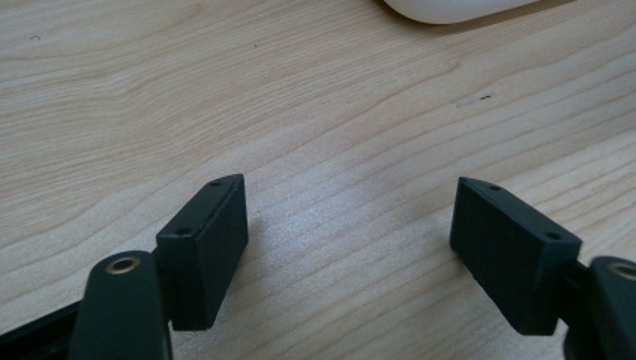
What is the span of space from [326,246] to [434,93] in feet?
0.269

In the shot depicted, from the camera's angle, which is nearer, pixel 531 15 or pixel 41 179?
pixel 41 179

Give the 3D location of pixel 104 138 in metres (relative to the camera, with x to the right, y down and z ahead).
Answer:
(-0.083, -0.016, 0.125)

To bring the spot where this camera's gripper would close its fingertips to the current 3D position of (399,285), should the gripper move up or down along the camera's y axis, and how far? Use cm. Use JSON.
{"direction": "down", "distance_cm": 2.5}

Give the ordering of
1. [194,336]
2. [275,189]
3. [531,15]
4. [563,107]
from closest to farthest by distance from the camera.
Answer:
[194,336] < [275,189] < [563,107] < [531,15]

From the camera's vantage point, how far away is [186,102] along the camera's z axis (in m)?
0.135

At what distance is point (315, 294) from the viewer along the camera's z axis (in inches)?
3.91

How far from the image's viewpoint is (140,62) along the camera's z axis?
145mm

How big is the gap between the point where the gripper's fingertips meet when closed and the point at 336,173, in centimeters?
1.2

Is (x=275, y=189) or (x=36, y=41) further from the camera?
(x=36, y=41)

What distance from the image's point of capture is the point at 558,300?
6.2cm

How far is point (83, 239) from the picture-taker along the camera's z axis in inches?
4.18

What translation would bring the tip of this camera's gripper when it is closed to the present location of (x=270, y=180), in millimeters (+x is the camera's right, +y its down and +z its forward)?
(-27, -7, 4)

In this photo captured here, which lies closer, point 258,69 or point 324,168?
point 324,168

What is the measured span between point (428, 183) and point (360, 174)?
25mm

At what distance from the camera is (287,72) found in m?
0.144

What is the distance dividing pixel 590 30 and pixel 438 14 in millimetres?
82

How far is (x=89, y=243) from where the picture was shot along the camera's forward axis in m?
0.106

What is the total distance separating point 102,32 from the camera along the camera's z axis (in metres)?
0.155

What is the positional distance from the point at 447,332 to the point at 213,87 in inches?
4.95

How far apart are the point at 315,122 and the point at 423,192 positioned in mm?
50

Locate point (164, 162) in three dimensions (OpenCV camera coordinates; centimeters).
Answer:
(-5.7, -0.7, 12.1)

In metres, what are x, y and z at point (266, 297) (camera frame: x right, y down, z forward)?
(-0.016, 0.036, 0.099)

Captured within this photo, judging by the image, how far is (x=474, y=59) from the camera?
0.149m

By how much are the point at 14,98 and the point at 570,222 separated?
22.0cm

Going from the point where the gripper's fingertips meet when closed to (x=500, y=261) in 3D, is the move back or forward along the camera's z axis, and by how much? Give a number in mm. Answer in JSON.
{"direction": "back", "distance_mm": 41}

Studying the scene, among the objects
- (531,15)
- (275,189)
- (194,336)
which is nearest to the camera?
(194,336)
